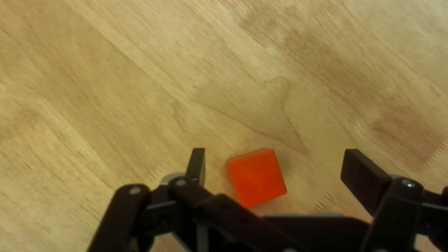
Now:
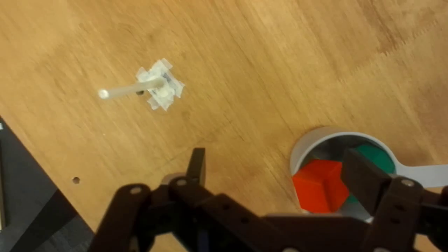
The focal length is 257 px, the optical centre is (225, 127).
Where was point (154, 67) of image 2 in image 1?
out of view
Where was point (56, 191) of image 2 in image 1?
out of view
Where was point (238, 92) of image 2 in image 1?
out of view
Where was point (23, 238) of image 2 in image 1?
out of view
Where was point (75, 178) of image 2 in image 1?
out of view
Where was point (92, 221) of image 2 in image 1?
out of view
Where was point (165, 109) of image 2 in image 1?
out of view
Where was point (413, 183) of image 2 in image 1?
on the gripper
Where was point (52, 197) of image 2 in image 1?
out of view
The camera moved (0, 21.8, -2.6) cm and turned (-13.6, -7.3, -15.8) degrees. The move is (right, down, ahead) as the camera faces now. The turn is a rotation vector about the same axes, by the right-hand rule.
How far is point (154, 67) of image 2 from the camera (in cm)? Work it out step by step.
In image 1: out of view, so can't triangulate
Depth by eye ≈ 26.7 cm
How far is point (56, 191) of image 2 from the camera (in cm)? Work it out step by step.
In image 1: out of view, so can't triangulate
Depth by eye ≈ 58.7 cm
